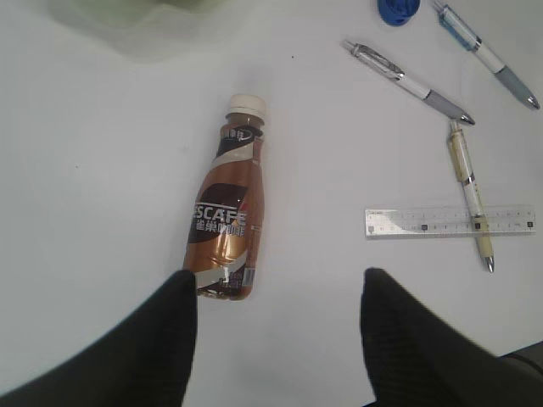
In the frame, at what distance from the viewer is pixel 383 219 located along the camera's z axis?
389mm

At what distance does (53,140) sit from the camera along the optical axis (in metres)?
0.355

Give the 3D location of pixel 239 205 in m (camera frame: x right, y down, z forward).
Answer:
(-0.024, 0.012, 0.316)

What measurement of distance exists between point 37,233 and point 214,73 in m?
0.202

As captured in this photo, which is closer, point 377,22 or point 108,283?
point 108,283

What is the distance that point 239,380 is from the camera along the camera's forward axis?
35.9 cm

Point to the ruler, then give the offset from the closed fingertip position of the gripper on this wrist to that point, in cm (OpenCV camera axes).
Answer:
[450,220], offset (16.5, -0.3, 27.4)

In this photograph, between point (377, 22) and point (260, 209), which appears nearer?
point (260, 209)

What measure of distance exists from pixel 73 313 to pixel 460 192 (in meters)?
0.361

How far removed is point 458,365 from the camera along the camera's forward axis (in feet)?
0.239

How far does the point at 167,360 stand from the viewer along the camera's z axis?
0.092 m

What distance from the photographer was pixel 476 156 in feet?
1.336

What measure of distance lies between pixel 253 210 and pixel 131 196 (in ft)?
0.369

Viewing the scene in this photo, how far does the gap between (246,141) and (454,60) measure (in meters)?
0.232

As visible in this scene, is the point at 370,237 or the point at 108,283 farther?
the point at 370,237

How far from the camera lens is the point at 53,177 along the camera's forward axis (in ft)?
1.157

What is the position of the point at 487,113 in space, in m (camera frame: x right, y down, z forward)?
(0.211, -0.075, 0.413)

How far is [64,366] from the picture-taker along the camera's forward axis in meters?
0.073
